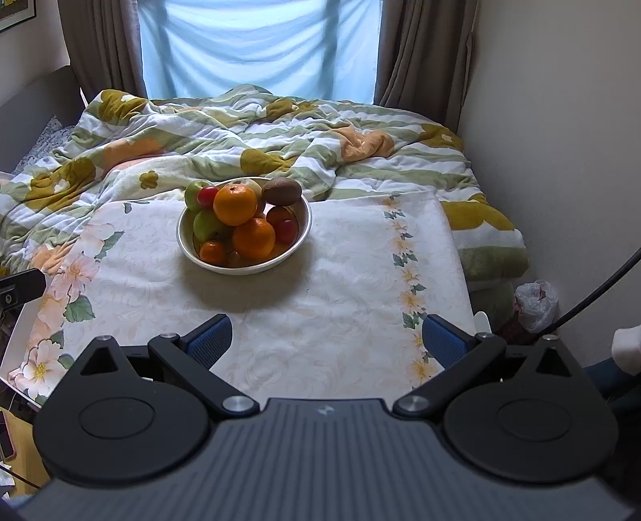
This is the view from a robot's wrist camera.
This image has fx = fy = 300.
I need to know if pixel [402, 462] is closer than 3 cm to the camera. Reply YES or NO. NO
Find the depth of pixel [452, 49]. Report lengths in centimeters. Close to 104 cm.
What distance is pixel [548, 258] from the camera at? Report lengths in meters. 0.67 m or so.
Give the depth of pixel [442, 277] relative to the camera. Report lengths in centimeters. Looks like 38 cm.
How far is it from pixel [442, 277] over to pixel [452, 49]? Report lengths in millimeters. About 1223 mm apart.
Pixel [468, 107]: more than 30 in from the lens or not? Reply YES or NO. YES
